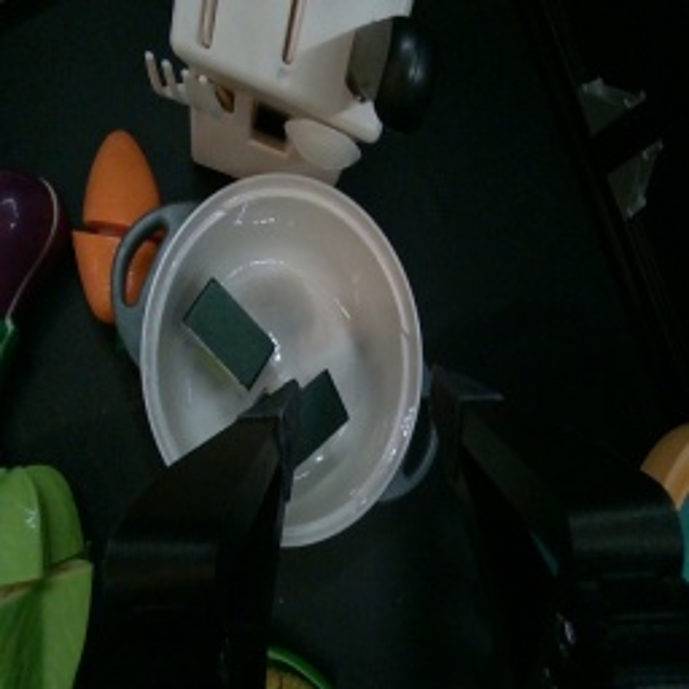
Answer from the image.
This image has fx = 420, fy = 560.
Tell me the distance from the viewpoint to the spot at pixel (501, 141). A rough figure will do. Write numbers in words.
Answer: twelve inches
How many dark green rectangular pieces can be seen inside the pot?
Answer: There are two dark green rectangular pieces in the pot.
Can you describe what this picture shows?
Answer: A dim view past black gripper fingers shows a round white container with grey handles on a dark surface, surrounded by toy food and a cream-colored toy holding utensils.
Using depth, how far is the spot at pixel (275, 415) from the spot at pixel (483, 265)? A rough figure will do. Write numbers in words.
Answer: eight inches
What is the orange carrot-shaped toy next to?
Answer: It is next to the grey handle of the white pot.
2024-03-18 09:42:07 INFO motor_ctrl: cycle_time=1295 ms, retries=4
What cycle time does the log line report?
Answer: 1295 ms
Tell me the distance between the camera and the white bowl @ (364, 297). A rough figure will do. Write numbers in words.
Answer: eight inches
